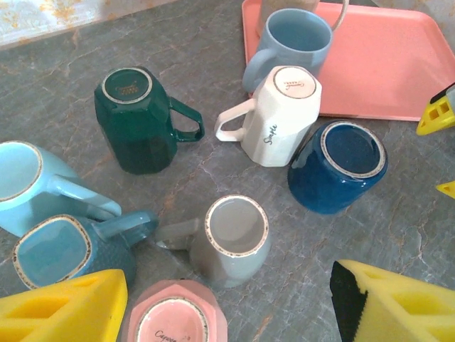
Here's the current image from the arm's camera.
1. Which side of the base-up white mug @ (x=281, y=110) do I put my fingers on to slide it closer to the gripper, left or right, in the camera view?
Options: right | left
right
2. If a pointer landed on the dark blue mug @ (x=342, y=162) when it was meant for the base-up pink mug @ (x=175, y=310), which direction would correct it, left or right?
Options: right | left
left
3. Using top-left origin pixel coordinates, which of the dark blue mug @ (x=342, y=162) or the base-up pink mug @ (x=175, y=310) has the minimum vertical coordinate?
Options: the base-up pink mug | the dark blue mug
the dark blue mug
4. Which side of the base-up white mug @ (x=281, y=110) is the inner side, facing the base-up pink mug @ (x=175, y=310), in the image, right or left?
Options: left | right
left
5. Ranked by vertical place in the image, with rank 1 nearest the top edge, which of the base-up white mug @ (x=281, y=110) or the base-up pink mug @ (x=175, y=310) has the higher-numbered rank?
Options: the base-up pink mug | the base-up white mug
the base-up pink mug
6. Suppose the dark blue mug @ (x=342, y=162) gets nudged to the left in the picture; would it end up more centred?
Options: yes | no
yes
